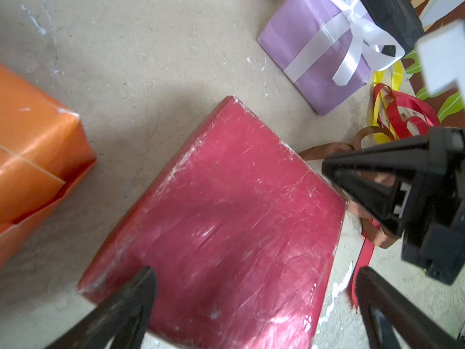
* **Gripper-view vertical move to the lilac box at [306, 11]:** up
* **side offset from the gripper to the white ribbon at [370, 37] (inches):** right 5.3
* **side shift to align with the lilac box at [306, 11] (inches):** right 2.1
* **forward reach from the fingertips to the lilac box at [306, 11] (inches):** 8.4
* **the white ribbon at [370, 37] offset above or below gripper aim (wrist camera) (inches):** up 4.0
